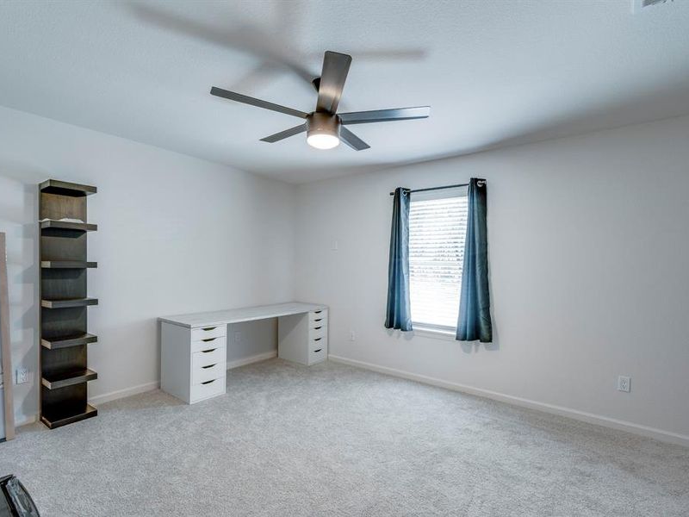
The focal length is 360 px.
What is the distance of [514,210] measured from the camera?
10.9 feet

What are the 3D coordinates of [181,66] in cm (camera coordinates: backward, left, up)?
(-209, 94, 111)

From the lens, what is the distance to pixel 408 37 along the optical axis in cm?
176

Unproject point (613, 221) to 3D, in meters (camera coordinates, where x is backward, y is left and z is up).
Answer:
(-2.81, -2.16, 0.30)

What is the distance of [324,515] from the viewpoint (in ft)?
5.97

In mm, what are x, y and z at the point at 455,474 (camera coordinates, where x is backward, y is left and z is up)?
(-2179, -682, -1324)

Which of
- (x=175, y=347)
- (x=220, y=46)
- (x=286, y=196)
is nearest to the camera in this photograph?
(x=220, y=46)

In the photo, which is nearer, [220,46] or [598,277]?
[220,46]

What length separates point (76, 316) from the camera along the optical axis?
2970mm

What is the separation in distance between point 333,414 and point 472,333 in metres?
1.49

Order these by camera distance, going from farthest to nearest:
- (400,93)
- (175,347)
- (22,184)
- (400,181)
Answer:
(400,181), (175,347), (22,184), (400,93)

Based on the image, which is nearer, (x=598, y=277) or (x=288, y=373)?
(x=598, y=277)

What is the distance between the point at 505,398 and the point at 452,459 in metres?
1.25

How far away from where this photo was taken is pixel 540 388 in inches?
124

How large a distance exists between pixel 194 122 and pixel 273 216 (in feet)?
6.55

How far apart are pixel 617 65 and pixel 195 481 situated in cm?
336

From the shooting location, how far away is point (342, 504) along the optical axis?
1907 millimetres

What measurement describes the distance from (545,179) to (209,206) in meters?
3.42

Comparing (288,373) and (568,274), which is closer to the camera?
(568,274)

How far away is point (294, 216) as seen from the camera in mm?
5113

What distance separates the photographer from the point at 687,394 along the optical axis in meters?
2.54

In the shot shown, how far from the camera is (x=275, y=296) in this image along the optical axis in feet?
15.9

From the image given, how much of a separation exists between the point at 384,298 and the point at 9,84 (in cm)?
357
